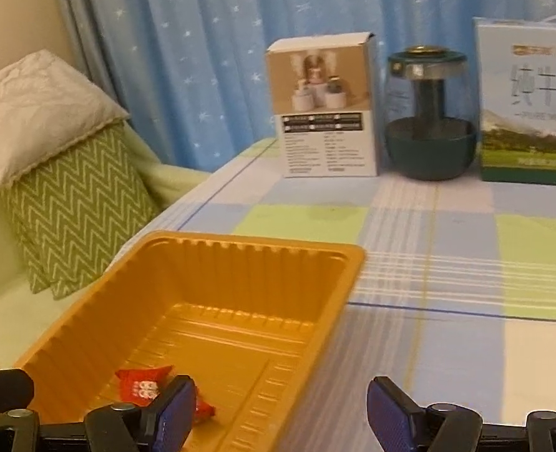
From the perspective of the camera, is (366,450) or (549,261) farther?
(549,261)

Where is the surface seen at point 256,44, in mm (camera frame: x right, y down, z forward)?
(-50, -430, 1045)

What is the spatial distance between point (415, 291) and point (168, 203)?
1037mm

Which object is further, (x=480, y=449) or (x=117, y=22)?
(x=117, y=22)

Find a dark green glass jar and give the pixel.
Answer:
(430,123)

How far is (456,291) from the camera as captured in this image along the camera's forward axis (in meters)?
0.387

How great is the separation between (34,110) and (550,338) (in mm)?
1219

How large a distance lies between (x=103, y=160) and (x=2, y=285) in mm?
470

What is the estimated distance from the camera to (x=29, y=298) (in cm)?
114.2

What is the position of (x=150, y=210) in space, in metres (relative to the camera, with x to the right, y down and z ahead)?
(-0.357, -0.048, 1.278)

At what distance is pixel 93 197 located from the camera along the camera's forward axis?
1173 millimetres

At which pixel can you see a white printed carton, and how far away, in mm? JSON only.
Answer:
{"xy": [324, 108], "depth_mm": 601}

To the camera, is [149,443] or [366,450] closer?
[149,443]

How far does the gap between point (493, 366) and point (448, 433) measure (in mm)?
268

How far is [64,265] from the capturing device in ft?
3.706

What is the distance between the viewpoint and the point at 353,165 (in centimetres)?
62.5

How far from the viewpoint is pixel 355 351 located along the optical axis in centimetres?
35.0

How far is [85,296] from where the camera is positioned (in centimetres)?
36.2

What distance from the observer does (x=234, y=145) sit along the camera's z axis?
1.328 m

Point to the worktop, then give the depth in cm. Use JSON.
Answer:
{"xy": [502, 342], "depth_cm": 32.5}
